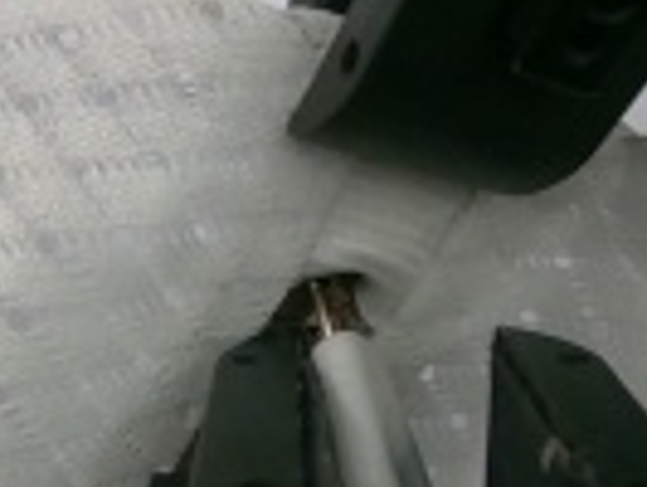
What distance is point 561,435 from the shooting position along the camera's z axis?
83 millimetres

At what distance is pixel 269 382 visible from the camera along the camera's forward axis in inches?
3.89

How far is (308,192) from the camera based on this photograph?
13.2 centimetres

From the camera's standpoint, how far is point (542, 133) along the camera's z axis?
10.5cm

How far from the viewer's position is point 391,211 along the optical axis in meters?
0.133

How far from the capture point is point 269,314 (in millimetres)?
136

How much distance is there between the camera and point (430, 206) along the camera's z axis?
133 millimetres

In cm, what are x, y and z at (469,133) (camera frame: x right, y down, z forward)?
(1.4, -1.0, 10.4)

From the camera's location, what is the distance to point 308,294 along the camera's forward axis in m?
0.135

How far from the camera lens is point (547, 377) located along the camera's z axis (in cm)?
9.3
